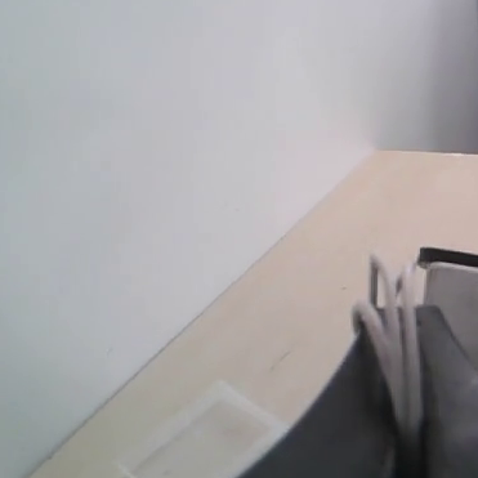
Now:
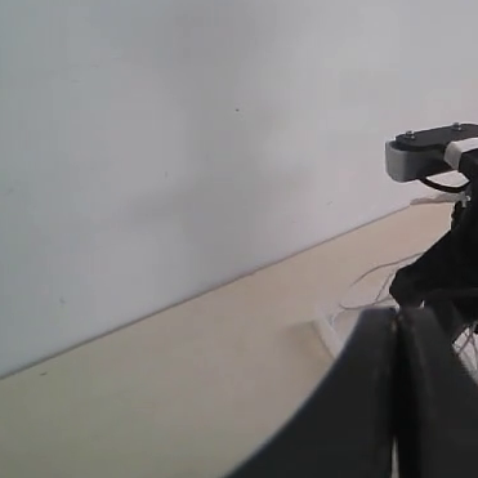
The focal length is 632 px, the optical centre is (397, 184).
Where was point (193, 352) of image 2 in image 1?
out of view
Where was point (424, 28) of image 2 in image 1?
[134, 150]
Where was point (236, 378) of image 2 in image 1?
out of view
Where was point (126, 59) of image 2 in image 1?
out of view
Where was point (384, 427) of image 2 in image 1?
on the gripper
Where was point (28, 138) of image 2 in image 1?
out of view
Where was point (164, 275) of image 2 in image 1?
out of view
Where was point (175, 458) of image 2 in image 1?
out of view
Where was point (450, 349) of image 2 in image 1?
on the gripper
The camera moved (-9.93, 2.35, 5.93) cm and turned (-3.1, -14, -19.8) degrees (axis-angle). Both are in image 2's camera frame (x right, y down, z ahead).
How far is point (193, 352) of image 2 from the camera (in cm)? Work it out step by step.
Match in image 1: out of view, so can't triangulate
Estimated depth ~ 51.2 cm
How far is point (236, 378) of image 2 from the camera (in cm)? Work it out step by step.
Match in image 1: out of view, so can't triangulate
Estimated depth ~ 48.9 cm
